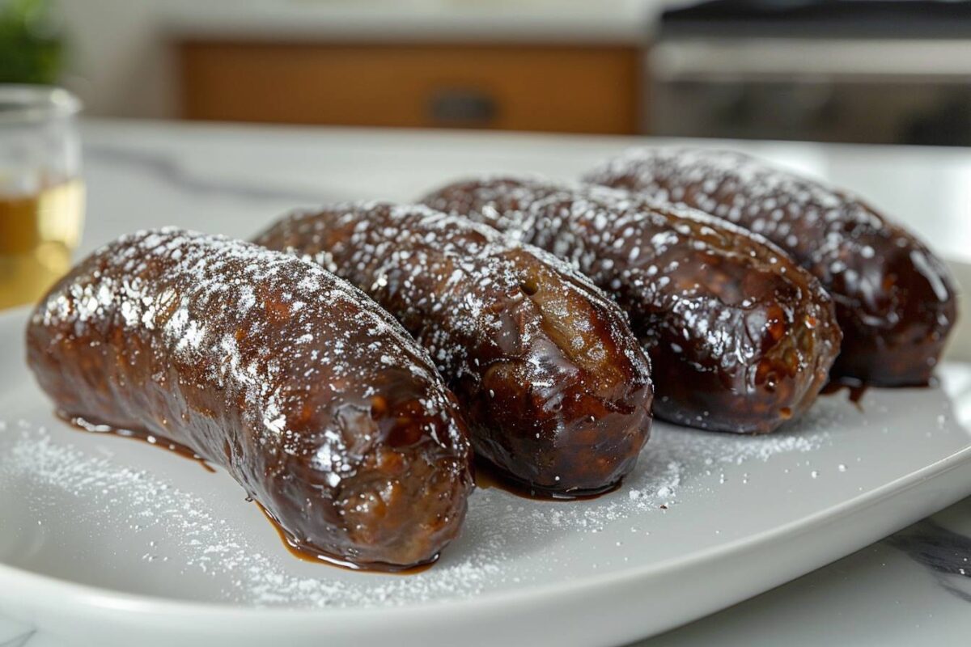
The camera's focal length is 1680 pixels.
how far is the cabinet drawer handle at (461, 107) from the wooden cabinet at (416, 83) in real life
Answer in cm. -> It's about 8 cm.
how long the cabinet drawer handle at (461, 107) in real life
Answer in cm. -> Around 9 cm long.
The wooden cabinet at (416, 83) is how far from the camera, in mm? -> Around 2178 mm.
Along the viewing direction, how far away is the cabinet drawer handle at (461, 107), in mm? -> The camera is 2140 mm from the cabinet drawer handle at (461, 107).
